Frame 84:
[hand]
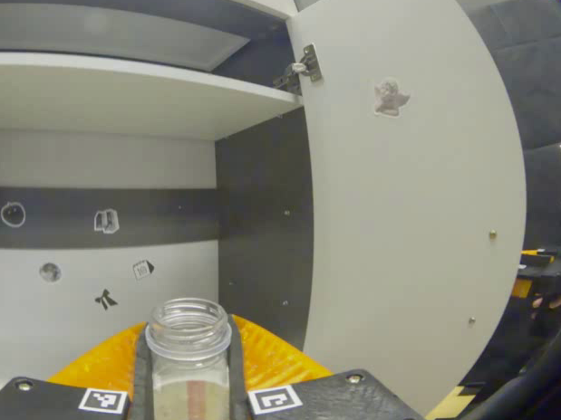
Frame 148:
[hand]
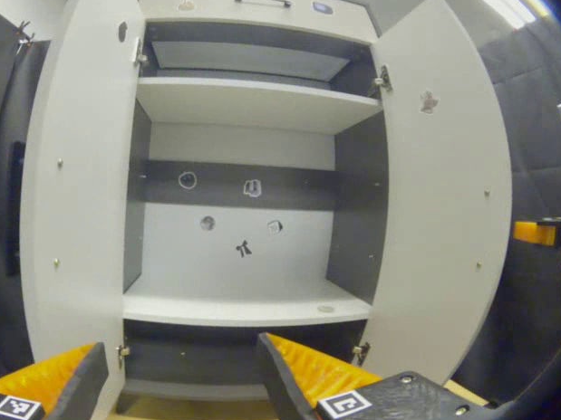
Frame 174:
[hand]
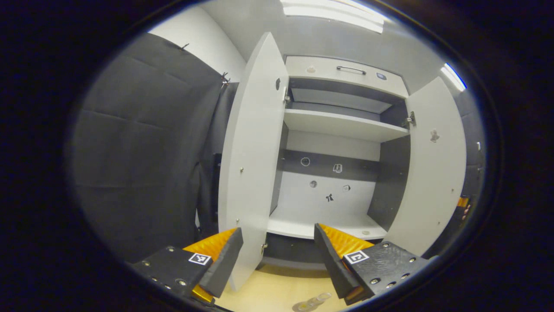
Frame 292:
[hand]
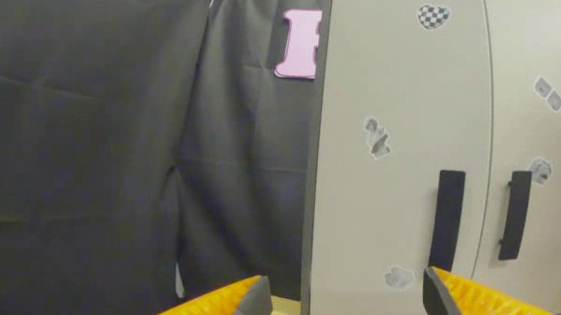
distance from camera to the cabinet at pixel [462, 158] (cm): 36
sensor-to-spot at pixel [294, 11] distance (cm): 111
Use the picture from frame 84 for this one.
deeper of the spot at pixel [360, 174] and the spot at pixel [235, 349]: spot at pixel [360, 174]
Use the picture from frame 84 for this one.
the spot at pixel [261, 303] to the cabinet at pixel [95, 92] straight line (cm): 46
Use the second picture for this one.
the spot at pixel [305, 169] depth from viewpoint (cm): 78
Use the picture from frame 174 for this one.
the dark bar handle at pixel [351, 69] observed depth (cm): 38
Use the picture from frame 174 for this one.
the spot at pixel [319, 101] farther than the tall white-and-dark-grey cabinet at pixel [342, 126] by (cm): 16
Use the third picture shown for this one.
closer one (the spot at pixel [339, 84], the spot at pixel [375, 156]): spot at pixel [339, 84]
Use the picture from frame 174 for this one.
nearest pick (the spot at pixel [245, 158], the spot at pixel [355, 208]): spot at pixel [245, 158]
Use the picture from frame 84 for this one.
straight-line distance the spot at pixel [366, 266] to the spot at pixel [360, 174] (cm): 12
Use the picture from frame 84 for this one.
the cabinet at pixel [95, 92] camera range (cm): 27
